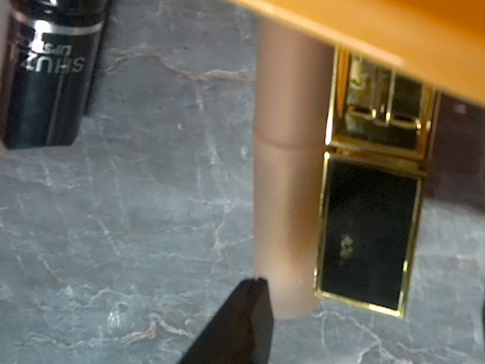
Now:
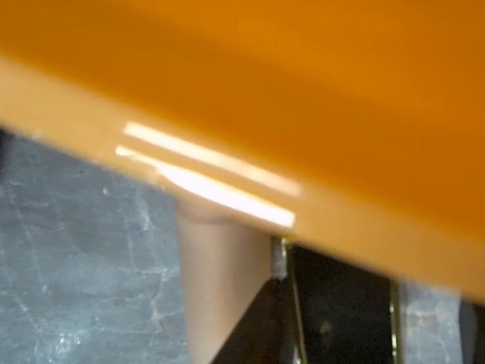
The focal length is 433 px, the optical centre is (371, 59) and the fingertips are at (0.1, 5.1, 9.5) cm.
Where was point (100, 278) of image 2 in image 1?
[171, 207]
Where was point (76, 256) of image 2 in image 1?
[152, 185]
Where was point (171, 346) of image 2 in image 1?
[230, 274]
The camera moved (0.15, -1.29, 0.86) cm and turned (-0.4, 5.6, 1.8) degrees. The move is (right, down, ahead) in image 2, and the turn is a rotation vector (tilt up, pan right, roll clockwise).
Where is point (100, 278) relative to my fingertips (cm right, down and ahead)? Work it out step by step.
In image 1: (171, 207)
Lens distortion: small
Corrected for the turn = (171, 207) rotated by (0.4, -5.6, -1.8) degrees = (123, 218)
Parallax in y = 218 - 278 = -60 px
Pixels from centre = 218 - 59 = 159 px
Depth = (focal length * move down - pixels from centre * move ahead) / parallax = (433 * (-1.29) - 159 * 0.86) / (-60) = (-558.57 - 136.74) / (-60) = -695.31 / (-60) = 11.6 cm
Right of the camera ≈ -7.3 cm
Down from the camera ≈ 5.5 cm
Offset = (right, down, depth) - fingertips = (-7.3, 5.5, 11.6) - (0.1, 5.1, 9.5) = (-7.4, 0.4, 2.1) cm
Is that point where the fingertips would close? no
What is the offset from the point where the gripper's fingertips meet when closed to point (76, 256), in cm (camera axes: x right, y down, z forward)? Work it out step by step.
In image 1: (152, 185)
Lens distortion: small
Corrected for the turn = (152, 185) rotated by (0.4, -5.6, -1.8) degrees = (101, 197)
Parallax in y = 197 - 256 = -59 px
Pixels from centre = 197 - 59 = 138 px
Depth = (focal length * move down - pixels from centre * move ahead) / parallax = (433 * (-1.29) - 138 * 0.86) / (-59) = (-558.57 - 118.68) / (-59) = -677.25 / (-59) = 11.5 cm
Right of the camera ≈ -7.9 cm
Down from the camera ≈ 4.9 cm
Offset = (right, down, depth) - fingertips = (-7.9, 4.9, 11.5) - (0.1, 5.1, 9.5) = (-8.0, -0.2, 2.0) cm
Is that point where the fingertips would close? no
